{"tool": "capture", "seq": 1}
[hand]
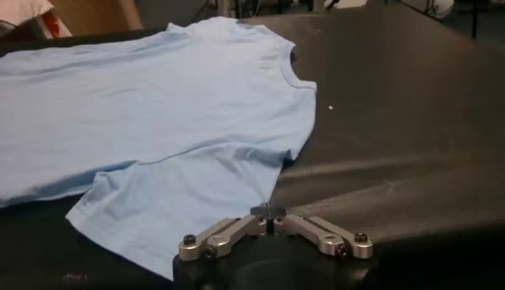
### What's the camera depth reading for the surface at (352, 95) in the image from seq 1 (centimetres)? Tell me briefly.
Maybe 32.5 cm.

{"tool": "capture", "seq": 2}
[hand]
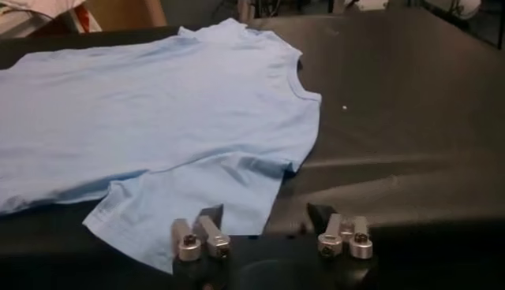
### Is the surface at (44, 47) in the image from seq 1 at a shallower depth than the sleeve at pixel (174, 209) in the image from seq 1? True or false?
false

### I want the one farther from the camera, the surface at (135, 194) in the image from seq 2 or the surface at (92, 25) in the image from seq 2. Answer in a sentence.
The surface at (92, 25) in the image from seq 2 lies farther out.

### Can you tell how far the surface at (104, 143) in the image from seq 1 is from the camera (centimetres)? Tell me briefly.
Estimated at 28.6 cm.

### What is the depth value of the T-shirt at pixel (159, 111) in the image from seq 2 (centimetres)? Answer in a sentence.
That's 39.1 cm.

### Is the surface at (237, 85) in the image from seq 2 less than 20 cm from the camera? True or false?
false

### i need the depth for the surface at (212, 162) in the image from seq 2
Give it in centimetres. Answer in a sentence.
It's about 30.7 cm away.

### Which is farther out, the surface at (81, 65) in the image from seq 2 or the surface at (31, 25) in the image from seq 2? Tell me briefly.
the surface at (31, 25) in the image from seq 2

